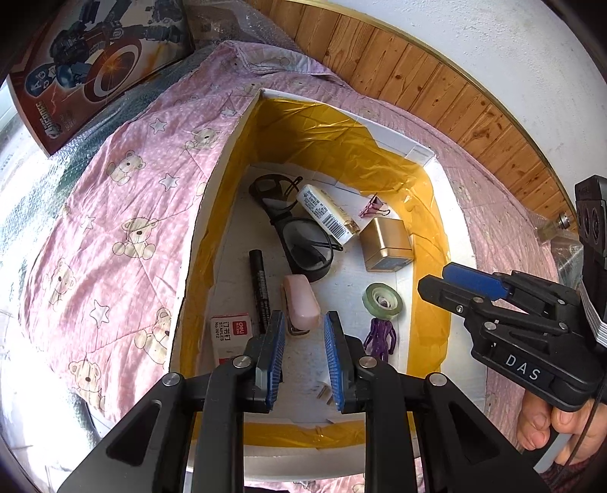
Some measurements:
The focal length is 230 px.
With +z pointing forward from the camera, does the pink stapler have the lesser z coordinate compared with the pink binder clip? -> yes
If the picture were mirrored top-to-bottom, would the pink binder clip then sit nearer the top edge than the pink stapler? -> no
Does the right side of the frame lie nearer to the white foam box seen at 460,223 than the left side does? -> yes
